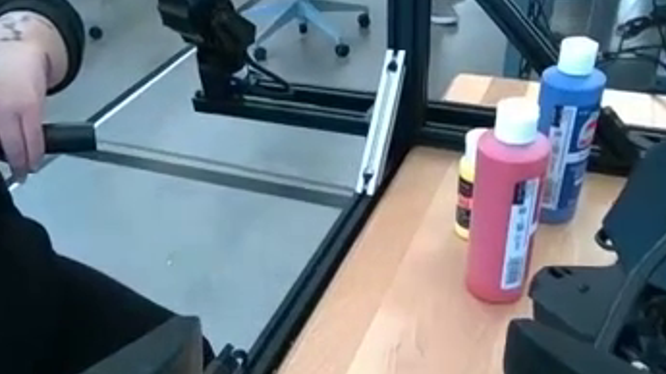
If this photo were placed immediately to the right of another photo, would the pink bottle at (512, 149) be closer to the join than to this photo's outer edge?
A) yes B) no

B) no

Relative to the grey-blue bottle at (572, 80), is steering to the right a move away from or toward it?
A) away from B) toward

B) toward

